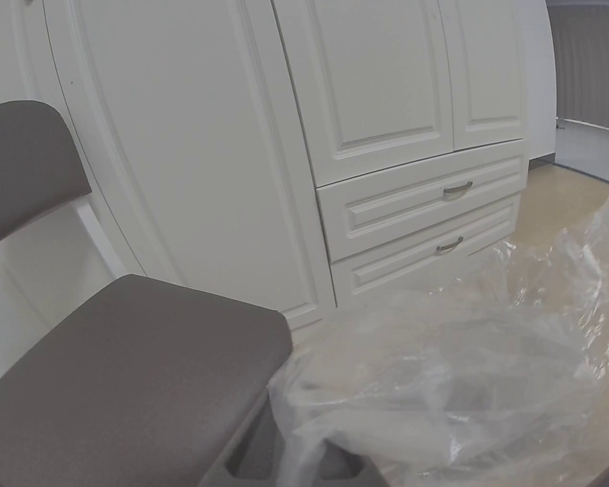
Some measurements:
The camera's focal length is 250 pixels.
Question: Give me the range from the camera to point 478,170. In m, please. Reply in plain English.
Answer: Along the camera's viewing axis, point 478,170 is 0.620 m out.

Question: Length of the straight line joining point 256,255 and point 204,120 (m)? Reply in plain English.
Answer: Point 204,120 lies at a distance from point 256,255 of about 0.290 m.

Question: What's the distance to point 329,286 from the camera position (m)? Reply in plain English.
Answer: The camera depth at point 329,286 is 0.634 m.

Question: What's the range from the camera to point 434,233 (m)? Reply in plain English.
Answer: In camera coordinates, point 434,233 has a depth of 0.674 m.

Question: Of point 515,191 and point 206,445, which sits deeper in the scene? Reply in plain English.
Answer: Looking at point 515,191 and point 206,445, the one further back is point 515,191.

